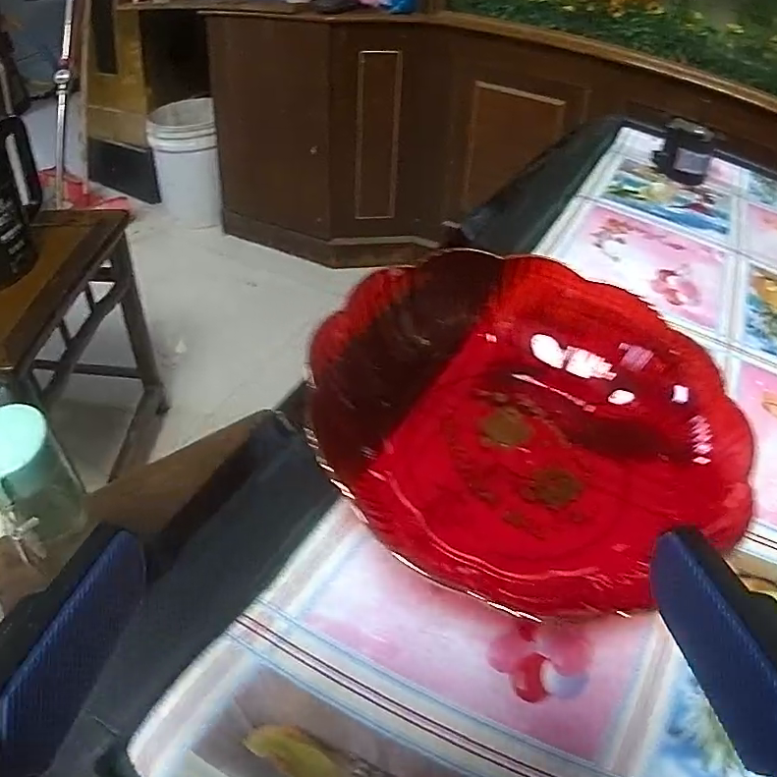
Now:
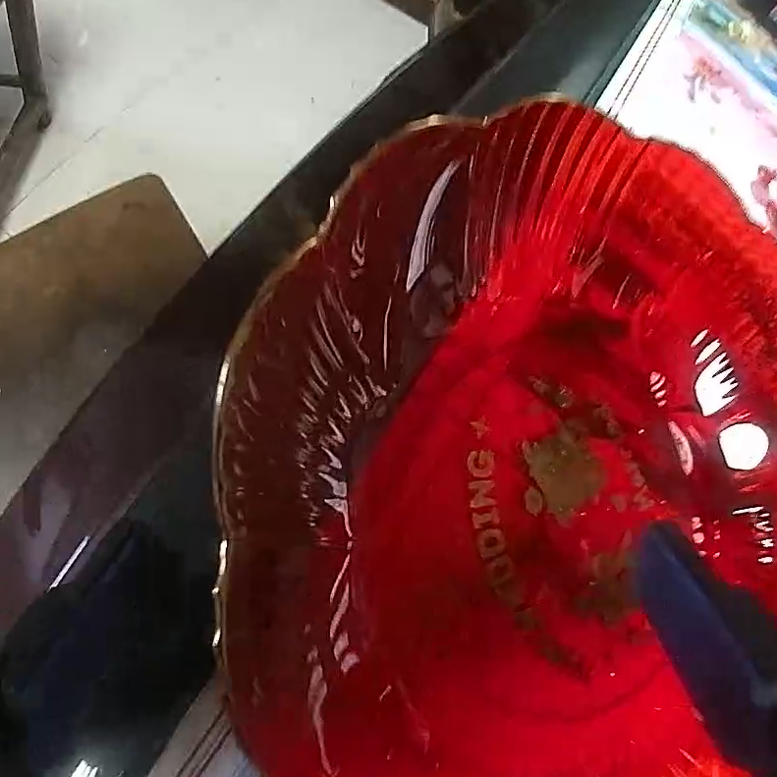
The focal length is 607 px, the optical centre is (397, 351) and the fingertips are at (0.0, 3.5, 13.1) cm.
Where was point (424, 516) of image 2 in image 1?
[427, 460]
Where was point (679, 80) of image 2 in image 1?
[588, 237]
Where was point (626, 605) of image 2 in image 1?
[560, 498]
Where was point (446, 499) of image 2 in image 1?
[438, 452]
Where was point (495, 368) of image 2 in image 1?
[461, 390]
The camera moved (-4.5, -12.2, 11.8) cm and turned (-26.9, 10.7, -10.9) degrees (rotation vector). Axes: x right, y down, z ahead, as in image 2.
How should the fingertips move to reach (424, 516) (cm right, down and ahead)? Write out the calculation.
Match in image 1: (427, 460)
Lens distortion: small
With the camera's turn undone = (427, 460) rotated by (26.9, -10.7, 10.9) degrees = (317, 162)
Disparity in y = 162 - 516 = -354 px
Pixels from centre = 162 - 351 = -189 px
Depth = (focal length * move down - pixels from centre * move ahead) / disparity = (607 * (-12.2) - (-189) * 11.8) / (-354) = (-7405.4 - (-2230.2)) / (-354) = -5175.2 / (-354) = 14.6 cm
Right of the camera = (x - centre x) * depth / focal length = (424 - 397) * 14.6 / 607 = 0.6 cm
Down from the camera = (y - centre y) * depth / focal length = (516 - 351) * 14.6 / 607 = 4.0 cm
From the fingertips = (right, down, depth) - fingertips = (0.6, 4.0, 14.6) - (0.0, 3.5, 13.1) = (0.6, 0.5, 1.5) cm
Between the fingers? maybe
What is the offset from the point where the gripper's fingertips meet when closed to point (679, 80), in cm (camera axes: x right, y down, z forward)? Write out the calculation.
Match in image 1: (588, 237)
Lens distortion: too large to triangulate
Depth by eye ~ 26.6 cm
Right of the camera ~ 14.5 cm
Down from the camera ~ -14.0 cm
From the fingertips = (right, down, depth) - fingertips = (14.5, -14.0, 26.6) - (0.0, 3.5, 13.1) = (14.5, -17.5, 13.5) cm
Between the fingers? no
